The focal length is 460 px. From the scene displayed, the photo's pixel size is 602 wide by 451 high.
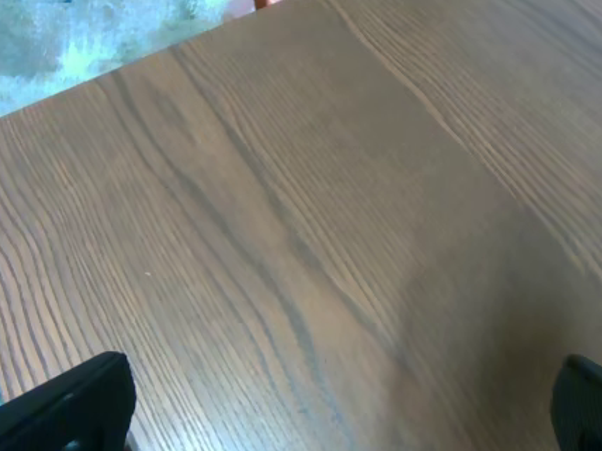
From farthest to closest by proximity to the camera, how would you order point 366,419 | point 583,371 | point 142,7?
point 142,7
point 366,419
point 583,371

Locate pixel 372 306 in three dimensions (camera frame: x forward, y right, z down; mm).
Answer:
(383, 60, 69)

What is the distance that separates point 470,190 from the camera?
428mm

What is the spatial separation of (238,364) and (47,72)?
395 millimetres

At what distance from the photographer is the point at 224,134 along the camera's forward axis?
473 millimetres

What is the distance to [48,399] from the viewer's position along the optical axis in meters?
0.08

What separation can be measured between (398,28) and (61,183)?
15.89 inches

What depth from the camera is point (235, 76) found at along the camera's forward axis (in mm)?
508

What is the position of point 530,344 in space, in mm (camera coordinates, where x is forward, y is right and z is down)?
(361, 189, 98)

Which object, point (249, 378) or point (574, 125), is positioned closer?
point (249, 378)

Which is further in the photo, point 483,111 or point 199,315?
point 483,111

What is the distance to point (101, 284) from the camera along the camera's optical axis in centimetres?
40.7

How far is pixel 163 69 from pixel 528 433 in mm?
499

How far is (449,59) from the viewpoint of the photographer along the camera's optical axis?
1.660ft

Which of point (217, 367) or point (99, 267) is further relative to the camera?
point (99, 267)

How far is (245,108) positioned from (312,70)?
0.293 feet

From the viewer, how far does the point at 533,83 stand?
0.48 m

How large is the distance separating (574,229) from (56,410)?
441 millimetres

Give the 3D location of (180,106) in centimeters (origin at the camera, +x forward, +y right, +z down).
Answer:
(49.3, -12.6, -12.7)

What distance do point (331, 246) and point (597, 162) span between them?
28.5cm

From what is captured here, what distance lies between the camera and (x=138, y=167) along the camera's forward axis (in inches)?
18.11

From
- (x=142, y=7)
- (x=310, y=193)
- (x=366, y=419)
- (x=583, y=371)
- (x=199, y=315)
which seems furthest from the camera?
(x=142, y=7)

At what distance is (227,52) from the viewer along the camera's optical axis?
526 mm
